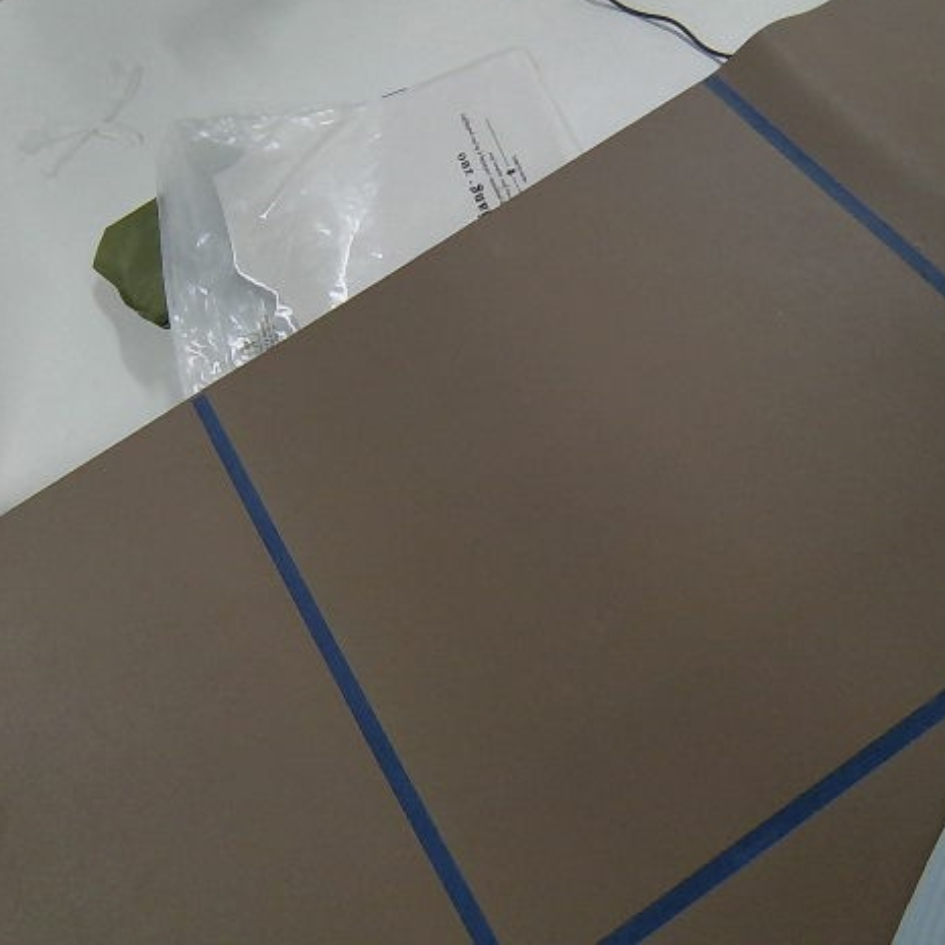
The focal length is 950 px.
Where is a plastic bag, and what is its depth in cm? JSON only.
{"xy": [289, 212], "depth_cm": 77.4}
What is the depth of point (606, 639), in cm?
48.9
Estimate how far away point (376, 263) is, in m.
0.745
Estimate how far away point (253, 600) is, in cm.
53.1
